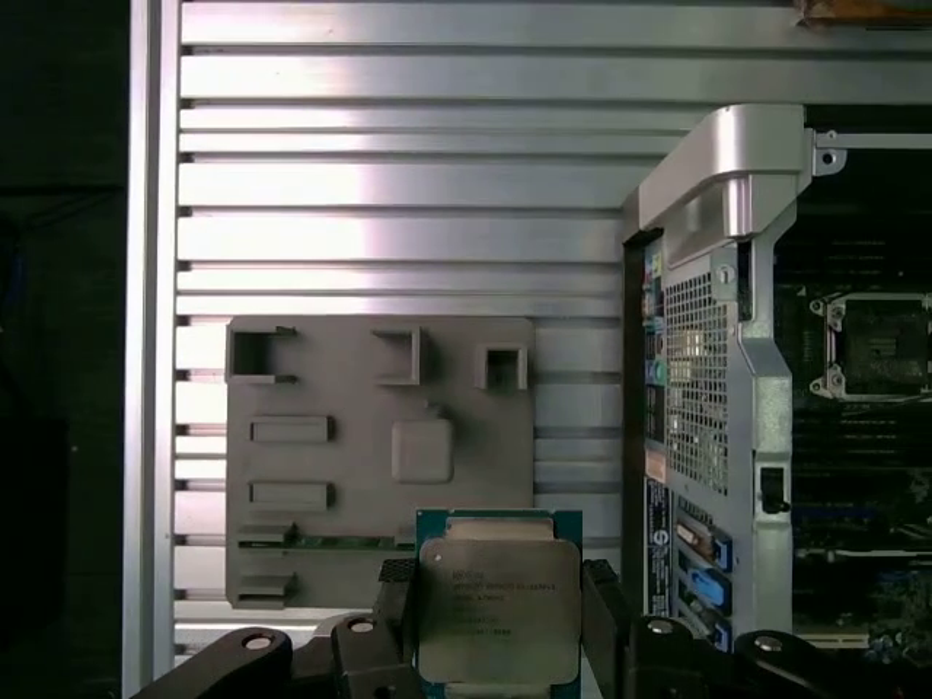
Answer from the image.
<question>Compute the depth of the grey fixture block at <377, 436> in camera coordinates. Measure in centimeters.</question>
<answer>Roughly 41.0 cm.</answer>
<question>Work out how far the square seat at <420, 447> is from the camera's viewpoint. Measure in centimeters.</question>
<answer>It's about 27.1 cm away.</answer>
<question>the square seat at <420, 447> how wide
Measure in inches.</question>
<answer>Roughly 1.1 in.</answer>
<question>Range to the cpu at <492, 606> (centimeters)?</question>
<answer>The camera is 15.0 cm from the cpu at <492, 606>.</answer>
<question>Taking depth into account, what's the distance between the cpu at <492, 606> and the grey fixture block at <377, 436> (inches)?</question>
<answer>Somewhere around 10.6 in.</answer>
